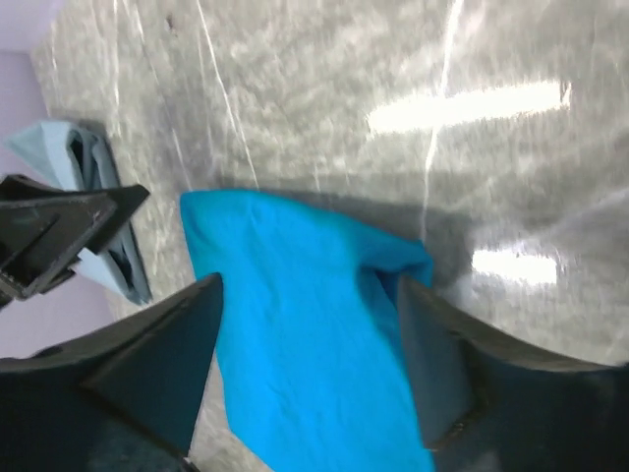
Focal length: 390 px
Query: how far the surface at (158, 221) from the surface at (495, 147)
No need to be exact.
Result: approximately 38 cm
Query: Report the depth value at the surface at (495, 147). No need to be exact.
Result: approximately 16 cm
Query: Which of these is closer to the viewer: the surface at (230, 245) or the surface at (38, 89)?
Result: the surface at (230, 245)
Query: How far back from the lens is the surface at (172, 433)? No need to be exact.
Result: approximately 10 cm
